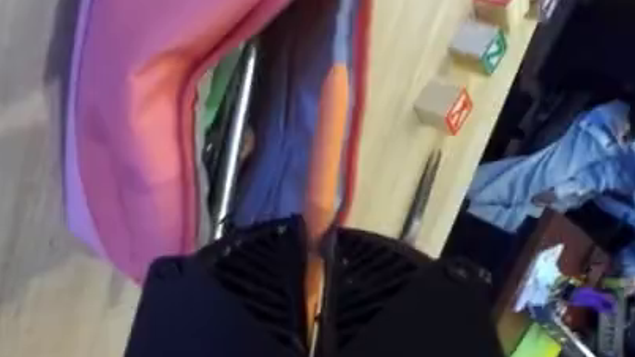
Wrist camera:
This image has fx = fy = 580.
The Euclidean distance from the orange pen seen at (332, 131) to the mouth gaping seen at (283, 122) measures 8.3 centimeters.
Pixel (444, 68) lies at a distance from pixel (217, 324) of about 37.2 centimeters.
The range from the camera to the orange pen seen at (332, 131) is 18.5 centimeters.
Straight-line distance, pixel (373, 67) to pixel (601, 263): 155.3 centimeters.
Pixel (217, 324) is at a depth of 14.2 centimeters.
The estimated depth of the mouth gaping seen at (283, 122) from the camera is 26.4 centimeters.
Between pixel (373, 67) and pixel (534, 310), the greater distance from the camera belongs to pixel (534, 310).
